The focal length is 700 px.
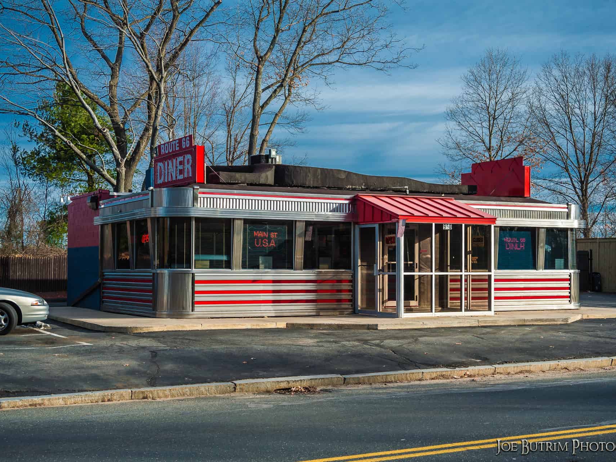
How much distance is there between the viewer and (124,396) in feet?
30.0

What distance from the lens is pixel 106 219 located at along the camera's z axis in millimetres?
20380

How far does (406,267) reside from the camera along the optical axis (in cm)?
1851

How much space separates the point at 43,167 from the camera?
38411 mm

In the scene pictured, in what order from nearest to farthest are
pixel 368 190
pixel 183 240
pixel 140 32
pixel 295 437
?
pixel 295 437, pixel 183 240, pixel 368 190, pixel 140 32

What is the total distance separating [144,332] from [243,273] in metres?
3.43

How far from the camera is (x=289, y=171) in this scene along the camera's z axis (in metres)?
19.8

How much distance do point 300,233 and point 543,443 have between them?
1234 centimetres

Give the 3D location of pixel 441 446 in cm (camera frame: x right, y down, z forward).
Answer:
(124, 199, 641)

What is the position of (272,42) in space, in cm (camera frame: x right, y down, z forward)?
(-157, -833, 3081)

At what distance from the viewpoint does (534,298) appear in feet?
68.5

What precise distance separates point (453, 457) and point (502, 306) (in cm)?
1501

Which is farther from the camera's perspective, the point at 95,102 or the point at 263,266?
the point at 95,102

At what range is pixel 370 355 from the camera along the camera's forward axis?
1237 cm

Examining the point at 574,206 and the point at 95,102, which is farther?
the point at 95,102

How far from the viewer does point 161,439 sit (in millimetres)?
6758

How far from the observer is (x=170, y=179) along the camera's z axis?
19053 mm

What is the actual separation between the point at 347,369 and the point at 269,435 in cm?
437

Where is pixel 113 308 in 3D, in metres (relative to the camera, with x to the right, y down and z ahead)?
(-5.59, 2.24, 20.12)

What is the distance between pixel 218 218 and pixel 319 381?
8.14 m

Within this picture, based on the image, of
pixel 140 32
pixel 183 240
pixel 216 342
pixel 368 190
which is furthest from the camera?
pixel 140 32

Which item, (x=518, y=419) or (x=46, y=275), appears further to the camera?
(x=46, y=275)

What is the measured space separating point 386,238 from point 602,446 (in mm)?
12393
